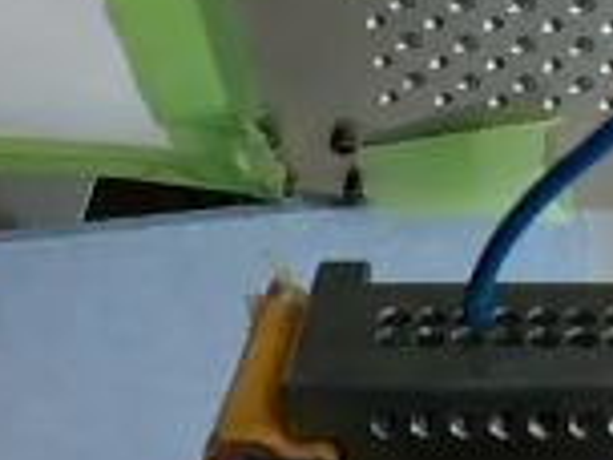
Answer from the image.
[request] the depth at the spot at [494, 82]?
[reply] about 42.7 centimeters
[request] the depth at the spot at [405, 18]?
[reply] about 40.7 centimeters
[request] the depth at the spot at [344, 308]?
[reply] about 12.1 centimeters
